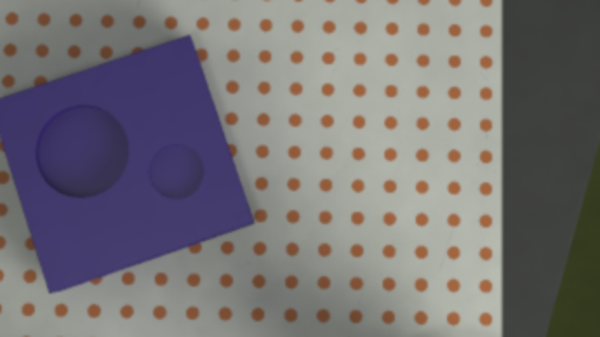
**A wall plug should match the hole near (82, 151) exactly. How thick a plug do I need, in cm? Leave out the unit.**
4.8

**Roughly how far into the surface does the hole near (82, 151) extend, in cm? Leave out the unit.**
0.9

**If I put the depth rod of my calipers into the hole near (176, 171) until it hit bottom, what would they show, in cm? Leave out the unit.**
0.4

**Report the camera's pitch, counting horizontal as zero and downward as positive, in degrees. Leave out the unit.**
86

